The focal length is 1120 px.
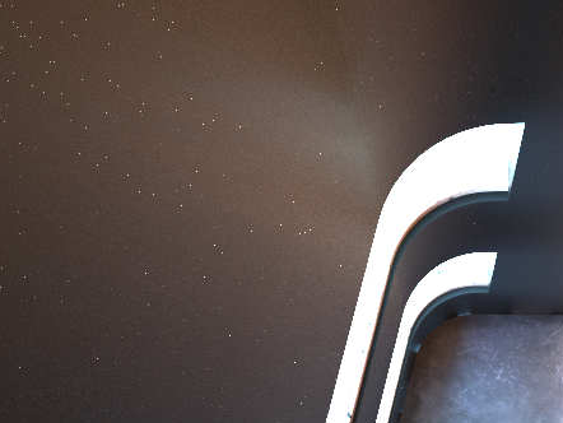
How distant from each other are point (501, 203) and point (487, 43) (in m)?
2.57

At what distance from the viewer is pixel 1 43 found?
116 centimetres

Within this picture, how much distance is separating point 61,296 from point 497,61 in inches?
124

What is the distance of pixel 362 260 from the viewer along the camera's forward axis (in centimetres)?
486

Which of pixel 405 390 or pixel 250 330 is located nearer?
pixel 250 330

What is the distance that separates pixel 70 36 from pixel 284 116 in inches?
52.6

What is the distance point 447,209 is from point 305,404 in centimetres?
267

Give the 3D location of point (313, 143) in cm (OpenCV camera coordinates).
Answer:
(9, -19, 309)

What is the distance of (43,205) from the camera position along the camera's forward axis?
1.38 m

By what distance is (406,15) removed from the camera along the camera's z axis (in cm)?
358

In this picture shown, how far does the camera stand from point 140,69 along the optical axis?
1.60 m

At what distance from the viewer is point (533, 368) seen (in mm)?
11081

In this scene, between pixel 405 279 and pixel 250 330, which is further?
pixel 405 279

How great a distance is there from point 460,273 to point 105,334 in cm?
816

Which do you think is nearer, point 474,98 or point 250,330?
point 250,330

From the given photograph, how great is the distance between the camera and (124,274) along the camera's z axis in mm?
1764

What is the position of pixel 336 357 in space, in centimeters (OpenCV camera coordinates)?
(22, 60, 478)

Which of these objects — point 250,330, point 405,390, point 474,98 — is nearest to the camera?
point 250,330

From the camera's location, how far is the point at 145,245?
184 centimetres

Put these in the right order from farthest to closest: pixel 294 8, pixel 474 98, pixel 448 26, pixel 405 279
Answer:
pixel 405 279 → pixel 474 98 → pixel 448 26 → pixel 294 8

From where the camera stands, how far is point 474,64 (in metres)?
4.35

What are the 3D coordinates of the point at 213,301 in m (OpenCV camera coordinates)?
(-0.15, 0.19, 2.39)

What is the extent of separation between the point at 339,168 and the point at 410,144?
130 cm
